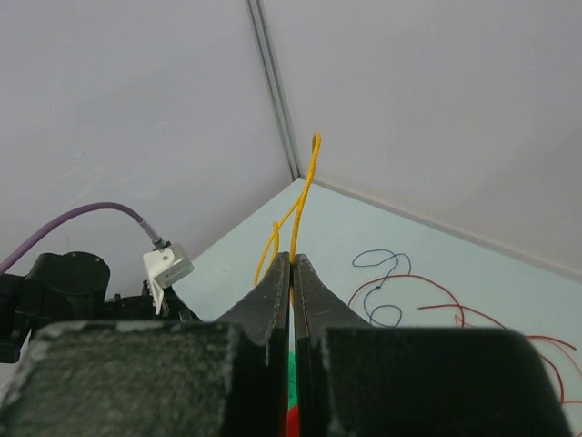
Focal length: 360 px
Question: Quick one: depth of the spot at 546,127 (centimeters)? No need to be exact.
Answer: 56 centimeters

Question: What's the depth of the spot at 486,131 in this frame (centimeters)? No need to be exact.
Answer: 63 centimeters

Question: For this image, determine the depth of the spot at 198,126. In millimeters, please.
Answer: 848 millimeters

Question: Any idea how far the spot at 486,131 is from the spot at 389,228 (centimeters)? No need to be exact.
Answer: 31 centimeters

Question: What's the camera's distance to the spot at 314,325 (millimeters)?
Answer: 75 millimeters

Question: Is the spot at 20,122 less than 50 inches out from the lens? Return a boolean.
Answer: true

